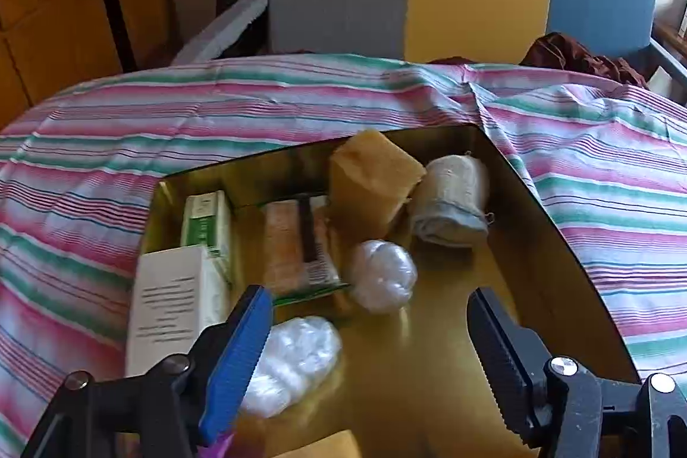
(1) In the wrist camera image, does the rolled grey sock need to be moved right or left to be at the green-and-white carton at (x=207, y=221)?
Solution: left
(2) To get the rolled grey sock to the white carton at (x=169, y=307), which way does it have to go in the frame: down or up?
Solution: down
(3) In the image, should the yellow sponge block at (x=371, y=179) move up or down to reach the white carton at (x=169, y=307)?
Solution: down
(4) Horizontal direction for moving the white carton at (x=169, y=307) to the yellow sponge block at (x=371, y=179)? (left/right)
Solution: right
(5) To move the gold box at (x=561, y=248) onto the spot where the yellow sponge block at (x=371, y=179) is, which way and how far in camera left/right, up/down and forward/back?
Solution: left: 12.7 centimeters / up: 4.5 centimeters / forward: 1.9 centimeters
